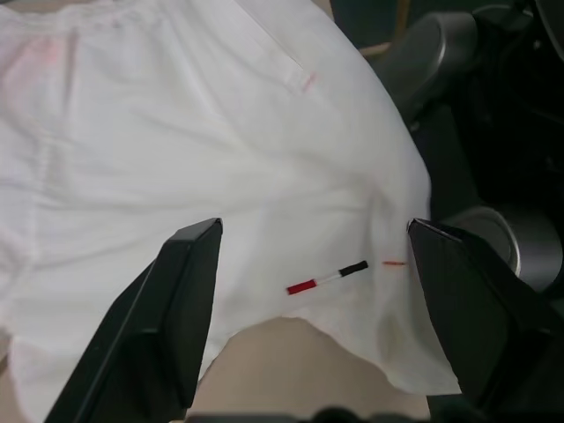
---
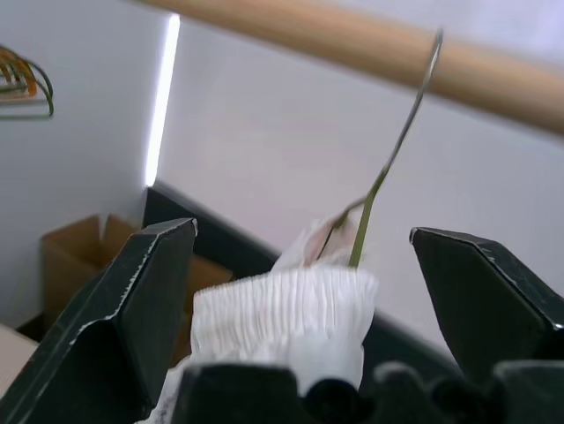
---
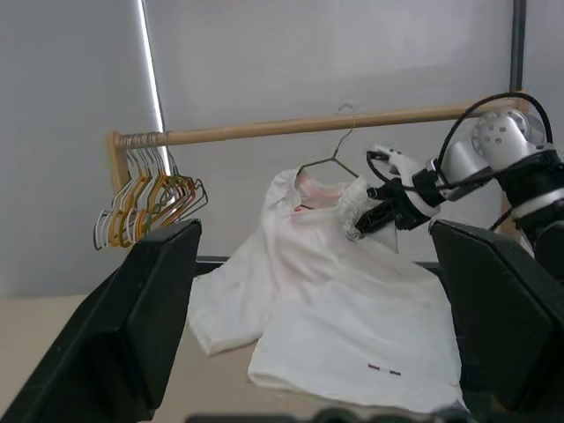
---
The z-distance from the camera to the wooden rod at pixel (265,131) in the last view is seventy centimetres.
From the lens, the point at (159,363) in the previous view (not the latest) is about seven centimetres away.
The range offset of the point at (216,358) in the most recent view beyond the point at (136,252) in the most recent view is forty centimetres.
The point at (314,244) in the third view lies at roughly fifty-three centimetres from the camera.
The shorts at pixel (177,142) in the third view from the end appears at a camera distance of twenty-three centimetres.
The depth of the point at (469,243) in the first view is eight centimetres.
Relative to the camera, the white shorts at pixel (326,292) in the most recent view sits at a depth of fifty-two centimetres.
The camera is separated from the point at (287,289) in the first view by nineteen centimetres.
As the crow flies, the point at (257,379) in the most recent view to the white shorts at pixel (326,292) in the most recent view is sixteen centimetres.
